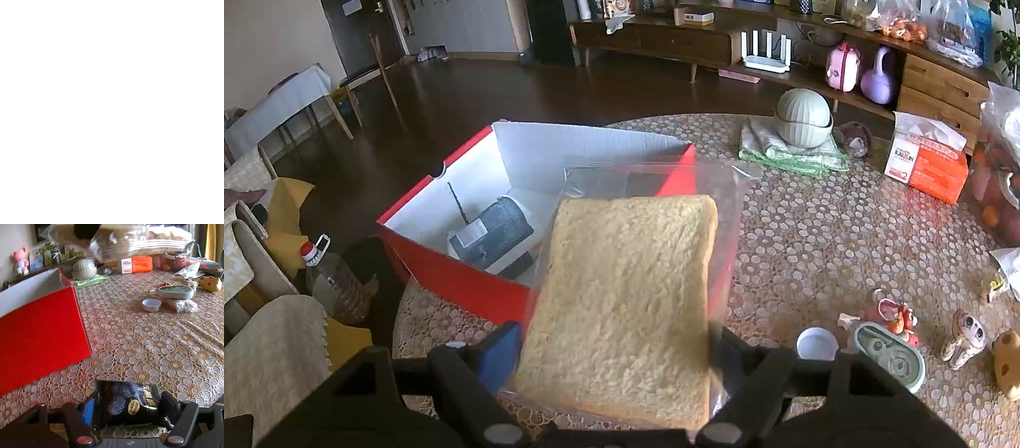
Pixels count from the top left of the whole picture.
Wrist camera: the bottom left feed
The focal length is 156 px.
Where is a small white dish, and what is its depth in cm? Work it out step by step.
Pixel: (151, 304)
Edges: (141, 305), (161, 305)
Size in pixels = 161 - 141 = 20 px
Physical size ≈ 4.0 cm
Depth = focal length × physical size / size in pixels = 156 × 4.0 / 20 = 31.2 cm
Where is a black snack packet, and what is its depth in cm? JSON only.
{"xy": [132, 405], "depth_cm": 11.6}
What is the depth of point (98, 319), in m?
0.296
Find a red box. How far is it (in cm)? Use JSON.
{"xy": [24, 348], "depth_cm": 15.1}
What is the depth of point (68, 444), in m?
0.056
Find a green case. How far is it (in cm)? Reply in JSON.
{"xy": [175, 292], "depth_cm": 29.6}
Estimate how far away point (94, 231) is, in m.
0.067
